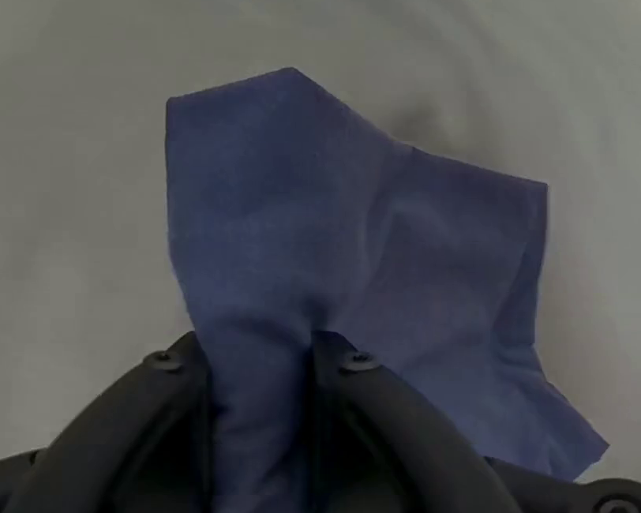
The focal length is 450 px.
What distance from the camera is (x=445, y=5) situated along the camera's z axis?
300 millimetres

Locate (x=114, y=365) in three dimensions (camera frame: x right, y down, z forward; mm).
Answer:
(-96, 57, 200)

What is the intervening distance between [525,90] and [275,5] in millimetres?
195

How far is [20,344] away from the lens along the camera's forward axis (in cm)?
18.9

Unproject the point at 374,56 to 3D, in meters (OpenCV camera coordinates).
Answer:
(0.038, -0.129, 0.271)

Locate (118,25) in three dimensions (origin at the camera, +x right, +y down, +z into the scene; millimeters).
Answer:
(-126, -140, 232)

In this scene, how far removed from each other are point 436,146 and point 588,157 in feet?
0.456

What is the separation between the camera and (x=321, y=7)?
270 mm

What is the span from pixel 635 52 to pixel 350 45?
1.094 feet

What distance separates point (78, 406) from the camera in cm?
19.1

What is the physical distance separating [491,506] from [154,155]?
0.220m

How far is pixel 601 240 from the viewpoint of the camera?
0.288m

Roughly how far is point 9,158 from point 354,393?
22.3cm

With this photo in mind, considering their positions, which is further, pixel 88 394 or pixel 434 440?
pixel 88 394

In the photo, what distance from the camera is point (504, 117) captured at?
28.7 centimetres

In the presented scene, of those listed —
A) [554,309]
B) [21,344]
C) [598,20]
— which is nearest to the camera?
[21,344]

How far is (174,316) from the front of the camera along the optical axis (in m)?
0.212

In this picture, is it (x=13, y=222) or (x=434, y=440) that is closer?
(x=434, y=440)

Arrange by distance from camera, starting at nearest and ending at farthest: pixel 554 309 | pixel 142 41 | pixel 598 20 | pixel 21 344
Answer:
pixel 21 344, pixel 142 41, pixel 554 309, pixel 598 20

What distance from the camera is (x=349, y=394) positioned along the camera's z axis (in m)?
0.089

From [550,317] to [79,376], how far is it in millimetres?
267

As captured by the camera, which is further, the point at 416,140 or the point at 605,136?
the point at 605,136

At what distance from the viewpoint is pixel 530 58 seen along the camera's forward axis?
310 millimetres
